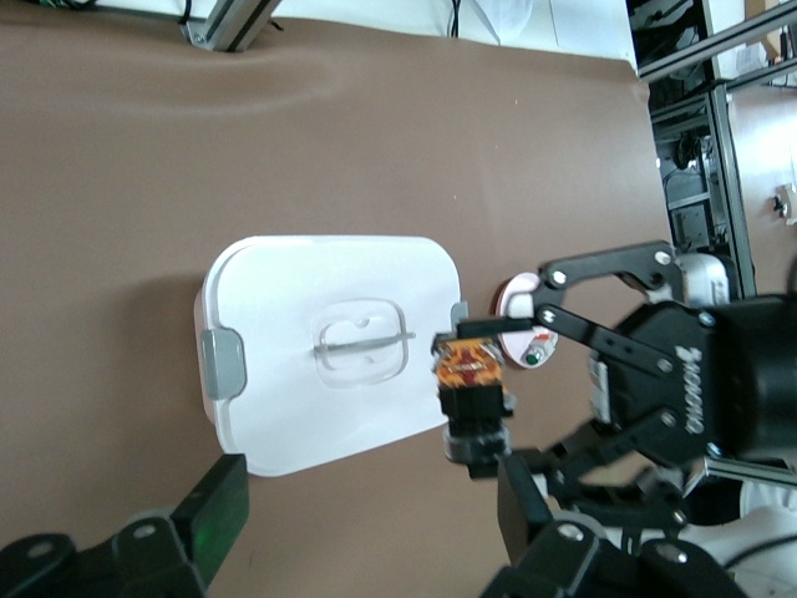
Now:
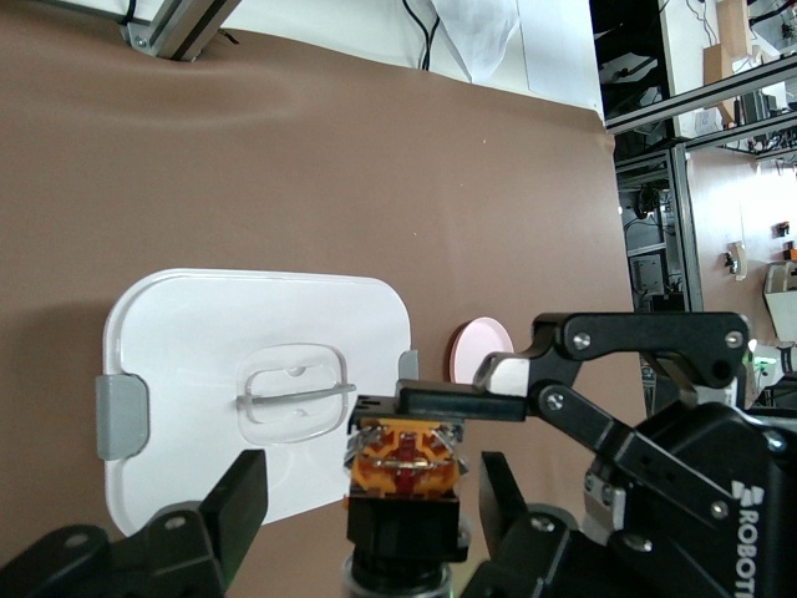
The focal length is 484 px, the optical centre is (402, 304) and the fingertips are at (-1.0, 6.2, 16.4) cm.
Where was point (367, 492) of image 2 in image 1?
[449, 386]
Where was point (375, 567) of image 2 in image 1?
[461, 427]
